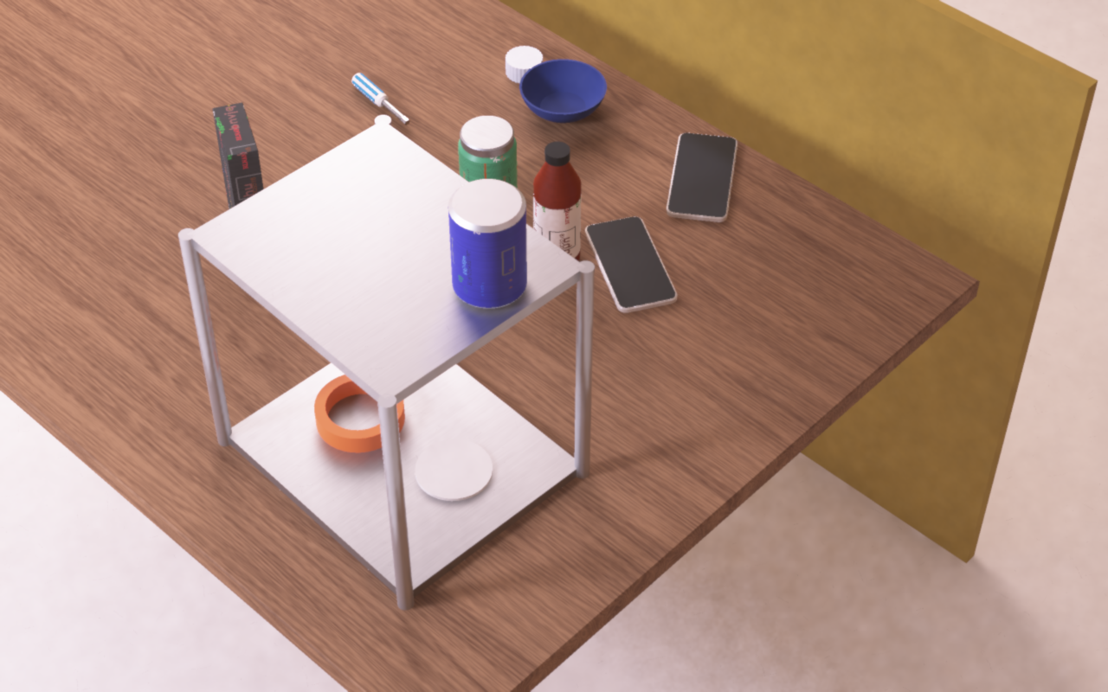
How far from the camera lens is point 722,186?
2475 mm

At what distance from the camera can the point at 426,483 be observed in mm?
2125

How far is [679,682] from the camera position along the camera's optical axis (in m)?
2.80

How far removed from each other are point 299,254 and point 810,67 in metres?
0.94

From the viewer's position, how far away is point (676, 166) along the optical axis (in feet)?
8.21

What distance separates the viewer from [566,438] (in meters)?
2.19

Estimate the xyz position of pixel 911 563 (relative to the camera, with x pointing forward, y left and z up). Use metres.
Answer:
(2.949, -0.545, -0.332)

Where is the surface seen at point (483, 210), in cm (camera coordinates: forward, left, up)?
(182.0, 6.6, 12.8)

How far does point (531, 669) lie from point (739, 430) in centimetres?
40.0

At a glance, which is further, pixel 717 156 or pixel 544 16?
pixel 544 16

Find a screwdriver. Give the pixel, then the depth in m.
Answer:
(376, 95), 2.585 m

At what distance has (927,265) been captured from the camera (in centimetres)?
238.8

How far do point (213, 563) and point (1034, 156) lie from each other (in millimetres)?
1118

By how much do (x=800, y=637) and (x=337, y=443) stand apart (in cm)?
98.0

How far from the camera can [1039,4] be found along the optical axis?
3921 mm

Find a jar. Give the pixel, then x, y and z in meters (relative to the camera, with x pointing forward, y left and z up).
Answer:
[488,150], at (2.366, 0.080, 0.239)

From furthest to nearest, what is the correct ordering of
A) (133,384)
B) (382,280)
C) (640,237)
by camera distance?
(640,237)
(133,384)
(382,280)

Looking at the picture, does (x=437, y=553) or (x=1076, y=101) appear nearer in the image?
(x=437, y=553)

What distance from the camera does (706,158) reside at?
2512mm
